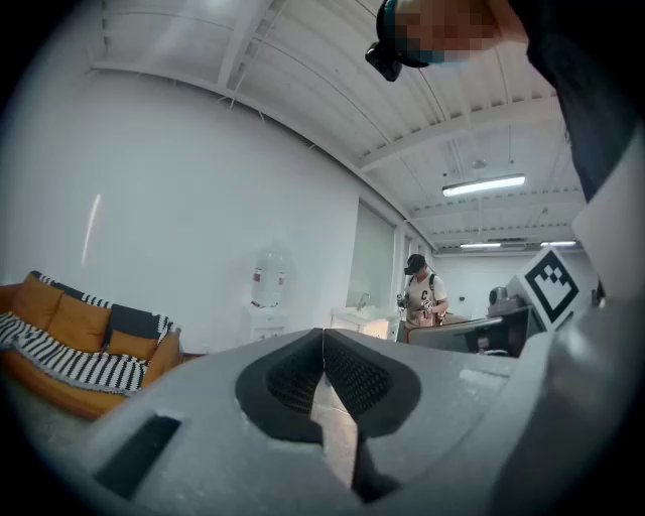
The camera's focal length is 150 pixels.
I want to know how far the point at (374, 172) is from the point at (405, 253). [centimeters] 223.4 centimeters
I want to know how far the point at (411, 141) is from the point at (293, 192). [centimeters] 148.9 centimeters
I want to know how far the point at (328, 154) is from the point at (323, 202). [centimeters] 74.3 centimeters
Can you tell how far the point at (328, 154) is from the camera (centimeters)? 185.7 centimeters
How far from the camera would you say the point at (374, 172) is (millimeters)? 2203 millimeters
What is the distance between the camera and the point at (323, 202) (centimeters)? 176.8 centimeters
